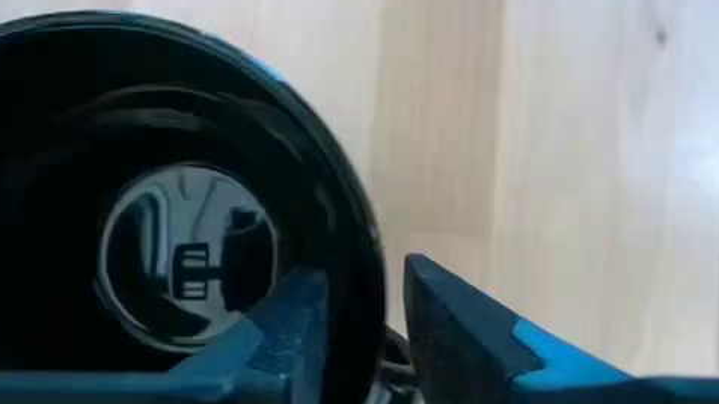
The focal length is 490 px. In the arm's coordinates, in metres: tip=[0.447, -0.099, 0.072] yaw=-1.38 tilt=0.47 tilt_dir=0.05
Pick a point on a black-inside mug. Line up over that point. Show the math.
Black-inside mug: pixel (91, 124)
Going straight down, the gripper lands at: (362, 272)
Error right in the picture ≈ -0.072 m
Error up in the picture ≈ 0.039 m
Picture right, in the arm's axes = (cos(yaw), sin(yaw)) = (cos(-1.38), sin(-1.38)) = (0.190, -0.982)
Picture up, in the arm's axes = (-sin(yaw), cos(yaw)) = (0.982, 0.190)
Move = error right × picture right + error up × picture up = -0.072 × (0.190, -0.982) + 0.039 × (0.982, 0.190) = (0.025, 0.078) m
Target = tip + move = (0.447, -0.099) + (0.025, 0.078) = (0.472, -0.021) m
Length of the move = √(0.025² + 0.078²) = 0.082 m
Lined up already (within 0.02 m)? 0.082 ≥ 0.02, so no
